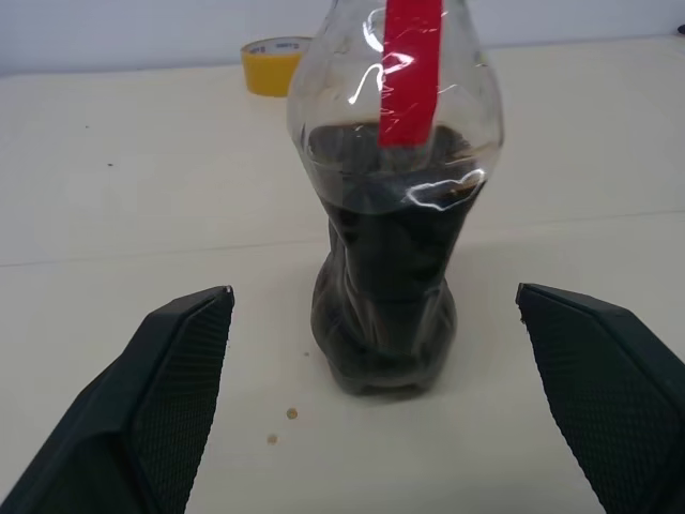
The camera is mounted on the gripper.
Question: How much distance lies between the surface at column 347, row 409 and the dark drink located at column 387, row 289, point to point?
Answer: Roughly 6.3 centimetres

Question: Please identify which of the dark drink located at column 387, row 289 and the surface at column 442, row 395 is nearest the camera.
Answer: The dark drink located at column 387, row 289

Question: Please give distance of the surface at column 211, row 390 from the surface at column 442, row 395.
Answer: Roughly 9.7 centimetres

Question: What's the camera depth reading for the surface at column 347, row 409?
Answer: Roughly 15.4 centimetres

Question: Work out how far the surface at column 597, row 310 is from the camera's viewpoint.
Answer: Roughly 7.7 centimetres

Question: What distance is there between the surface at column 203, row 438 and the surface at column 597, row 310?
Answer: Roughly 7.7 centimetres

